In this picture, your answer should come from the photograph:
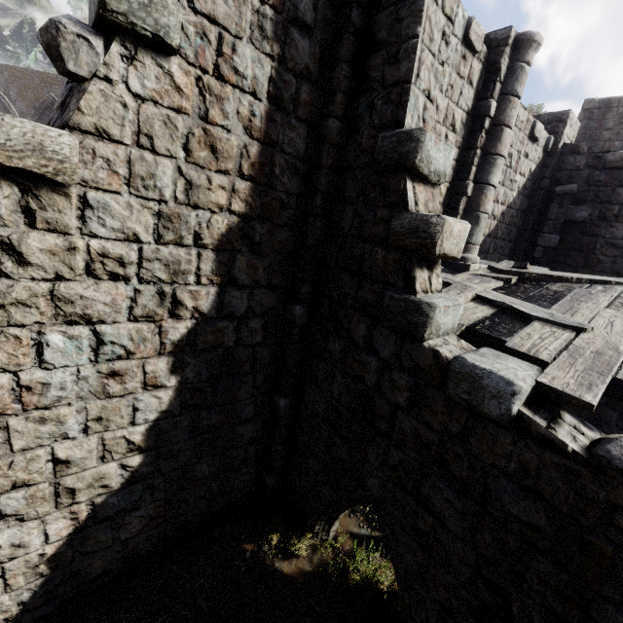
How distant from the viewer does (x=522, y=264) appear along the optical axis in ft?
22.0

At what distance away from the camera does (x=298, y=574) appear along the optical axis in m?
4.91

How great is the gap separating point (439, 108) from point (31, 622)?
33.5 feet

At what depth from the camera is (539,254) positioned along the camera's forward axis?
9906 millimetres

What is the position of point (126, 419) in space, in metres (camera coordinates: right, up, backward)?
(-2.36, -1.37, -3.96)

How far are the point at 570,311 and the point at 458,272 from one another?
8.90ft

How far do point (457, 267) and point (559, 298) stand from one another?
224cm

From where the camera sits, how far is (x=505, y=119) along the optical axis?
6.82m

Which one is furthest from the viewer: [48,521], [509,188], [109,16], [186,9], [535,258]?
[535,258]

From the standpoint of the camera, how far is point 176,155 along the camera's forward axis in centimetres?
343

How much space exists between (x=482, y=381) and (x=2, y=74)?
33336mm

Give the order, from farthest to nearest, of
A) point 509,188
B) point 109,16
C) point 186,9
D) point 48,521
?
point 509,188
point 48,521
point 186,9
point 109,16

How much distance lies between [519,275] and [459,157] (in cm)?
297

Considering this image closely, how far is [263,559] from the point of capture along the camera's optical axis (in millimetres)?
5043

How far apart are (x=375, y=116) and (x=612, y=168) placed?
9435mm

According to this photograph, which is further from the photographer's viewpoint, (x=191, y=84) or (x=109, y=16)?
(x=191, y=84)

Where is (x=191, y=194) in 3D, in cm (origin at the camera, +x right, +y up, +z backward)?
(-141, 137, -365)

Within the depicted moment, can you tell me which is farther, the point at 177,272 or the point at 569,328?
the point at 569,328

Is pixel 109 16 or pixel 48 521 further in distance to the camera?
pixel 48 521

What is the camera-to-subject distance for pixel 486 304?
16.7 ft

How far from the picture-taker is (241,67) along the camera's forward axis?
3.59 metres

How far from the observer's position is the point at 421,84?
386 centimetres

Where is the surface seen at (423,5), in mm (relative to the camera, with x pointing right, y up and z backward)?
(1282, 3490, -3551)
